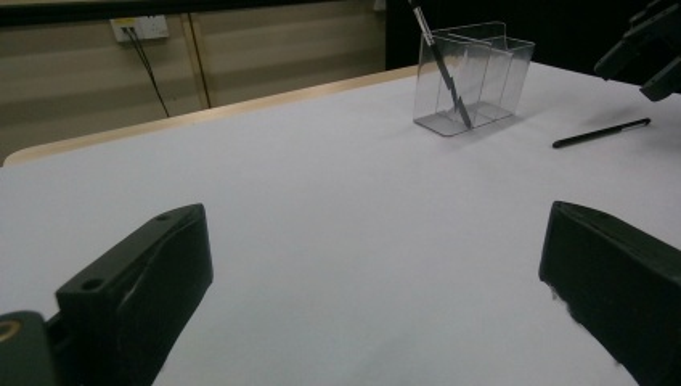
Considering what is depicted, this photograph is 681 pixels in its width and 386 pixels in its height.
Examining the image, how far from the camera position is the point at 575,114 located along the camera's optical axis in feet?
1.43

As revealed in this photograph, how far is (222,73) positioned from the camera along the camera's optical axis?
1.42m

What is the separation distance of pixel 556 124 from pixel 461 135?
0.12 m

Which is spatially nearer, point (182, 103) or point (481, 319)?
point (481, 319)

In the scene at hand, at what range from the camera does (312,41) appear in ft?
5.14

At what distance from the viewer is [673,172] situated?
0.33 metres

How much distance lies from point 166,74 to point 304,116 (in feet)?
3.68

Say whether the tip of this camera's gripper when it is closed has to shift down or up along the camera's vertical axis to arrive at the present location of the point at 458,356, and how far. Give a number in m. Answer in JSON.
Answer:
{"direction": "down", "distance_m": 0.076}

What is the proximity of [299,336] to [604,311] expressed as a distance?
148 mm

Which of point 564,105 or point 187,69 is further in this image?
point 187,69

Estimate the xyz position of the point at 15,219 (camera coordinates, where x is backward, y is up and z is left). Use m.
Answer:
(-0.271, -0.020, 0.255)

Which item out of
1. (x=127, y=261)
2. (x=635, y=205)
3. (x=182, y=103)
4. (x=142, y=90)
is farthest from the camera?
(x=182, y=103)

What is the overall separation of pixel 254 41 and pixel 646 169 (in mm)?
1407

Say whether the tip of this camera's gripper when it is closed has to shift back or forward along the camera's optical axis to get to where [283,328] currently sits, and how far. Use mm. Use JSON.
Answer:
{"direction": "forward", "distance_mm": 79}

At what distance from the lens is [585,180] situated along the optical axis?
0.31 metres

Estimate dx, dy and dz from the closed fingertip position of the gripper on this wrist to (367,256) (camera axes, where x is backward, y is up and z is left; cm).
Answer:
(-12.4, -3.5, -0.8)

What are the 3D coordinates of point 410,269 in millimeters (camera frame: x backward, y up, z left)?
(-228, -49, -45)

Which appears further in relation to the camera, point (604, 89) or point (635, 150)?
point (604, 89)

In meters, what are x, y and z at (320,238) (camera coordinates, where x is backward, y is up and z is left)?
(-0.253, -0.033, 0.015)

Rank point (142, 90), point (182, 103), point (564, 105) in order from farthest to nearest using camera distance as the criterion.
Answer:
1. point (182, 103)
2. point (142, 90)
3. point (564, 105)

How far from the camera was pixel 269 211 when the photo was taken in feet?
0.92

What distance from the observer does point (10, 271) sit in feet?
0.75

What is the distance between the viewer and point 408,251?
24.2cm

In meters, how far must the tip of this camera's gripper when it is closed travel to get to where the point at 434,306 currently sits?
0.12

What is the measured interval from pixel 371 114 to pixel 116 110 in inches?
47.26

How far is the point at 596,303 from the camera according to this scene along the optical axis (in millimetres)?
77

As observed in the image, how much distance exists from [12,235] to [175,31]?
48.38 inches
